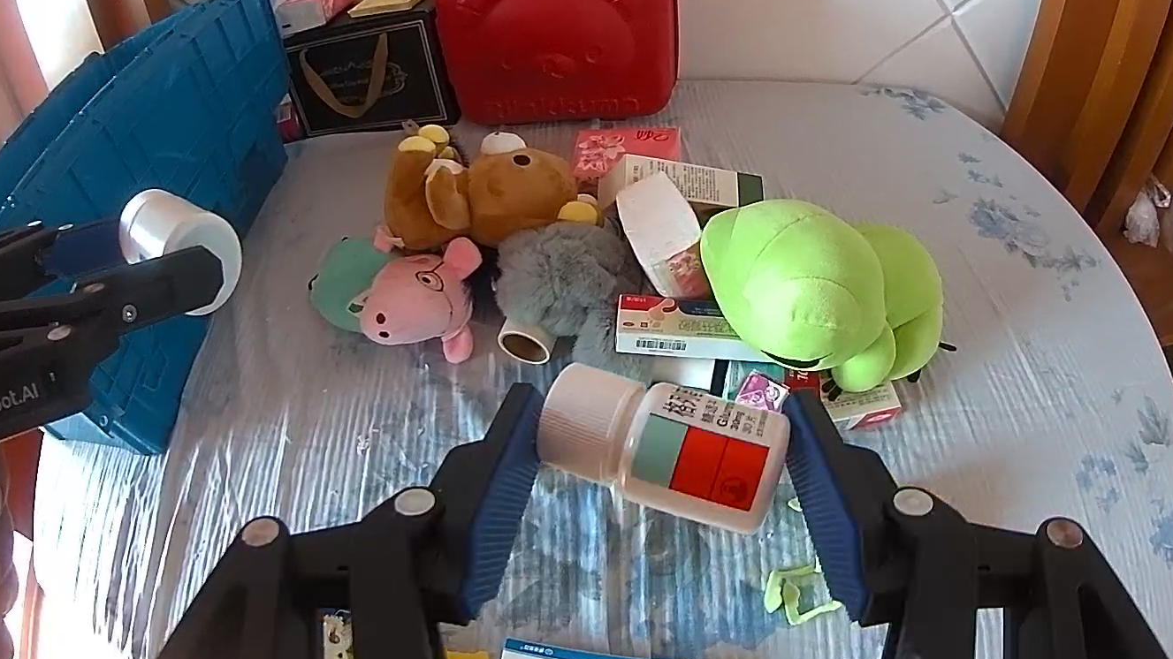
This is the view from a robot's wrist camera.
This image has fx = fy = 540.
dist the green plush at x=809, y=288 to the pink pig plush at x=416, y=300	290mm
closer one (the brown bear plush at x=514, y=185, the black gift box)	The brown bear plush
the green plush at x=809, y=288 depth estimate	300mm
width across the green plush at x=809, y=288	97mm
